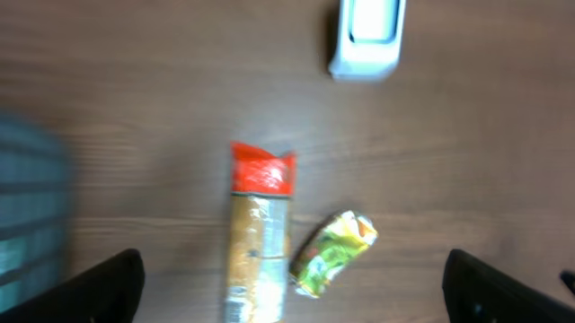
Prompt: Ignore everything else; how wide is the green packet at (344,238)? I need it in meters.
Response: 0.061 m

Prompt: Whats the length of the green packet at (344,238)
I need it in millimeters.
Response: 131 mm

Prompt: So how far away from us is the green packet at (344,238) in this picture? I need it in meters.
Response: 0.400 m

